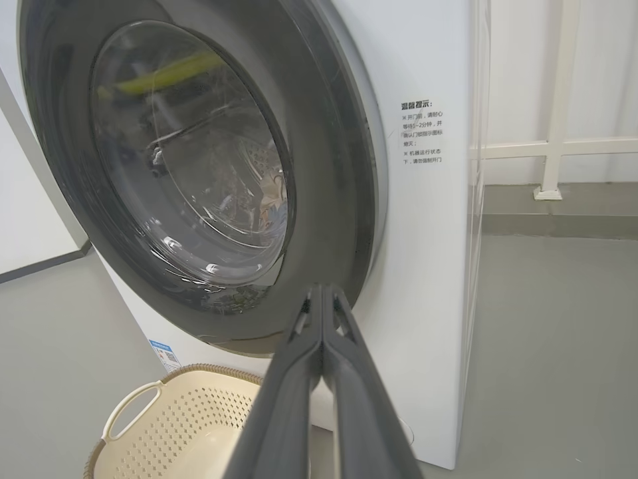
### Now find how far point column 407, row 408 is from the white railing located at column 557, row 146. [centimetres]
Approximately 85.3 cm.

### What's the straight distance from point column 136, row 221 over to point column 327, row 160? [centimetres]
Approximately 35.2 cm.

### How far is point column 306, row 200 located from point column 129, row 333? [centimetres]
Approximately 83.1 cm.

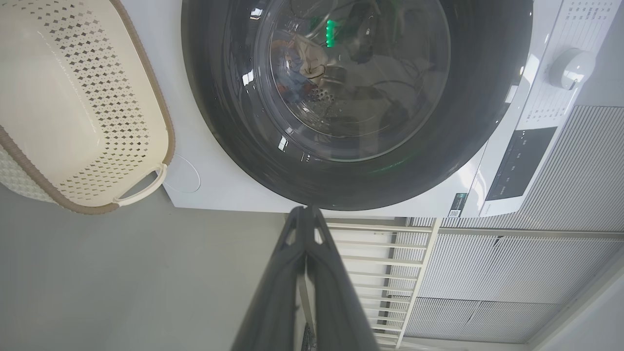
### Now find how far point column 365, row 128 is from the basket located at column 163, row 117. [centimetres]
Approximately 36.4 cm.

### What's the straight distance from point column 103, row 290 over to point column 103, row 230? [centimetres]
Approximately 10.9 cm.

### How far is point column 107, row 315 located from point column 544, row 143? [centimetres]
Approximately 82.5 cm.

